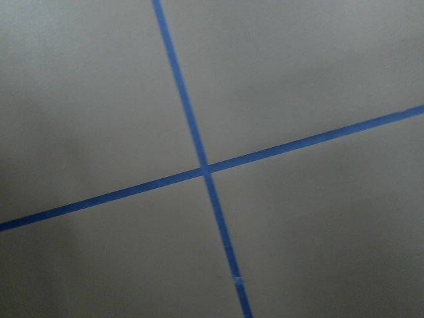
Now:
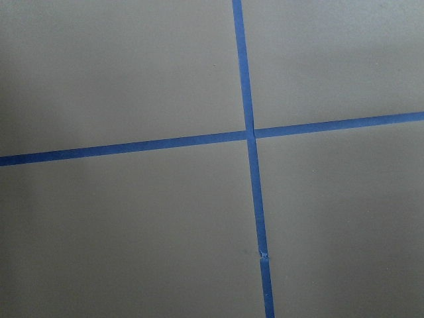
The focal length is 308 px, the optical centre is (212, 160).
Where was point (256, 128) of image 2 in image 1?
[209, 163]
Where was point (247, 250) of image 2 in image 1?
[221, 276]
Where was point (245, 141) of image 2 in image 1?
[202, 177]
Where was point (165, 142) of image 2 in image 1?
[132, 190]
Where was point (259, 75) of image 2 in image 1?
[204, 116]
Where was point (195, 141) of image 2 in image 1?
[157, 184]
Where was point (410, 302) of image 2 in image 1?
[388, 305]
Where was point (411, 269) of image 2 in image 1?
[383, 273]
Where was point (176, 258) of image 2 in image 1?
[158, 291]
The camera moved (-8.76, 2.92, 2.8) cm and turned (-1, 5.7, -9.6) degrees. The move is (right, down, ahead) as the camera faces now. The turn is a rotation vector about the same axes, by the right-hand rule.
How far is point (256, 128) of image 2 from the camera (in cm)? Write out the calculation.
Same point in image 1: (209, 163)
Lens distortion: small
Without the rotation = (209, 163) rotated by (1, -5.7, 9.6) degrees = (178, 155)
Shift in x = 178 - 256 = -78 px
Pixels from centre = 178 - 212 = -34 px
Depth = (focal length * move right - pixels from centre * move ahead) / shift = (308 * (-8.76) - (-34) * 2.8) / (-78) = (-2698.08 - (-95.2)) / (-78) = -2602.88 / (-78) = 33.4 cm
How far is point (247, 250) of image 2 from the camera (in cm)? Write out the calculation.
Same point in image 1: (221, 276)
Lens distortion: small
Without the rotation = (221, 276) rotated by (1, -5.7, 9.6) degrees = (171, 268)
Shift in x = 171 - 247 = -76 px
Pixels from centre = 171 - 212 = -41 px
Depth = (focal length * move right - pixels from centre * move ahead) / shift = (308 * (-8.76) - (-41) * 2.8) / (-76) = (-2698.08 - (-114.8)) / (-76) = -2583.28 / (-76) = 34.0 cm
